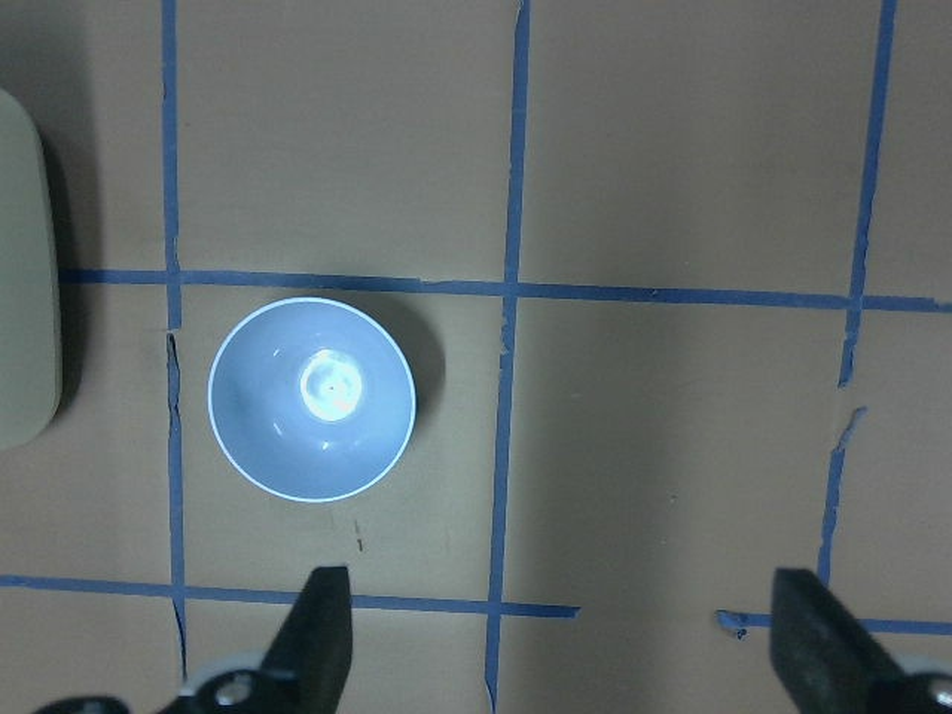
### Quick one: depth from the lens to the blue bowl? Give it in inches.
19.7 in

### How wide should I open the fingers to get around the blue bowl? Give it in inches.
5.3 in

